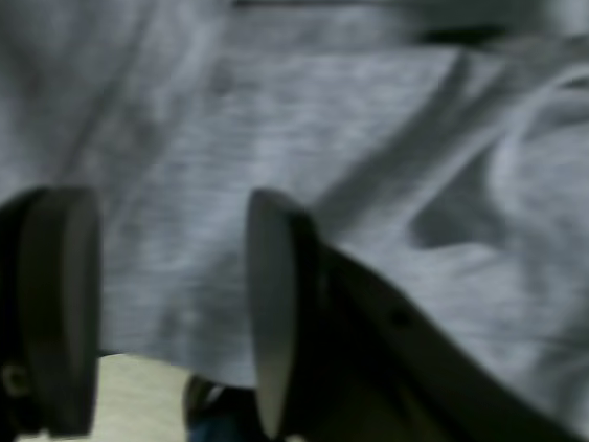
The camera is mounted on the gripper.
Q: what depth is the surface at x=167, y=175 at
A: 0.149 meters.
Q: what depth is the surface at x=513, y=53 at
A: 0.175 meters.
Q: what depth is the surface at x=188, y=138 at
A: 0.148 meters.
Q: what depth is the surface at x=143, y=247 at
A: 0.153 meters.
